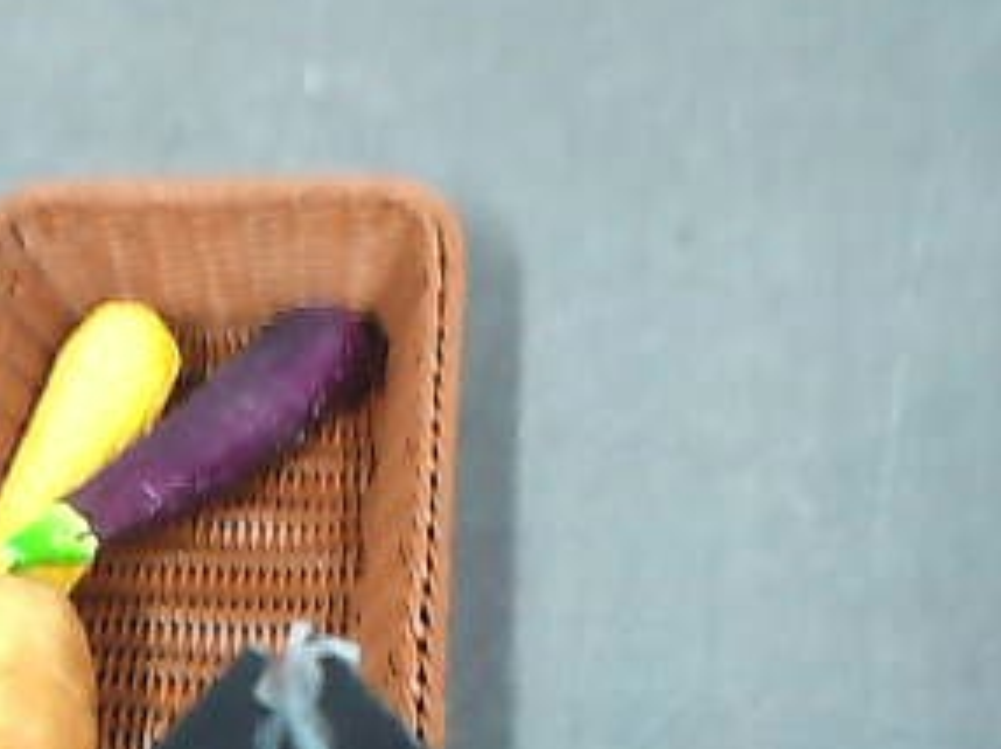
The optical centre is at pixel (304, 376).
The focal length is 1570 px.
**position of the potato wrt camera, x right, y down, z forward, units cm?**
(-9.2, 10.4, 48.1)

**Could you estimate the x, y, z coordinates of the eggplant relative to the camera? I'd like them in cm, and the axes are x right, y down, z forward.**
(0.6, -0.8, 57.9)

